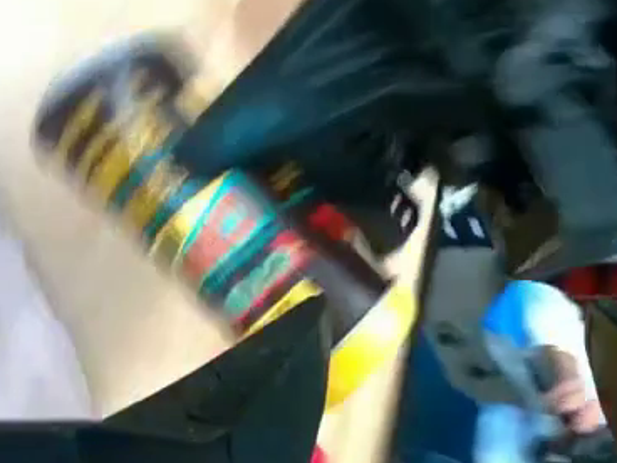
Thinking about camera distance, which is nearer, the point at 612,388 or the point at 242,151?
the point at 612,388

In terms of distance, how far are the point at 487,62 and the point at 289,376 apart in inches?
4.10

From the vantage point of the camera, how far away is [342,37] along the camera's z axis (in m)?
0.147

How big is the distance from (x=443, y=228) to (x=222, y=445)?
1.846 feet

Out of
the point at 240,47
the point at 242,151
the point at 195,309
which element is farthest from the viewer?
the point at 240,47

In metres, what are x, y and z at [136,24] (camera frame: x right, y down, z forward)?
(-0.082, -0.101, 0.282)

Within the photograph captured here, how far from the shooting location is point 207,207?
146mm

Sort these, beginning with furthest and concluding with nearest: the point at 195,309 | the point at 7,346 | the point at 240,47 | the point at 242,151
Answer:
the point at 240,47 → the point at 195,309 → the point at 7,346 → the point at 242,151

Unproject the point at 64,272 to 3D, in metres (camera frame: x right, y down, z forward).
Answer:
(-0.101, 0.017, 0.251)

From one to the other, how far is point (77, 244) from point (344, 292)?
0.158m

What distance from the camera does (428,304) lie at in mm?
556

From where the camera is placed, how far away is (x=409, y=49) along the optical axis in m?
0.146

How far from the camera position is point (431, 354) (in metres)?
0.543

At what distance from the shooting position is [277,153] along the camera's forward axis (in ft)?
0.493

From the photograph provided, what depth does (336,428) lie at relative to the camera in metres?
0.411

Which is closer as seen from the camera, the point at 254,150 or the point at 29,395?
the point at 254,150

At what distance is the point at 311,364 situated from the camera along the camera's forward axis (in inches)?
3.35

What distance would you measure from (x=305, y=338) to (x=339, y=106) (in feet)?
0.258

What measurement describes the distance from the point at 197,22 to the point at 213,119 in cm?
19.5

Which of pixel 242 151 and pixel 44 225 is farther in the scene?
pixel 44 225

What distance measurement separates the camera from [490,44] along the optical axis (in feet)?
0.449

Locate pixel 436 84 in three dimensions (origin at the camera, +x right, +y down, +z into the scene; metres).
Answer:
(0.035, -0.041, 0.146)

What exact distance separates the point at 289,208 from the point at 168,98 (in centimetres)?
4.4
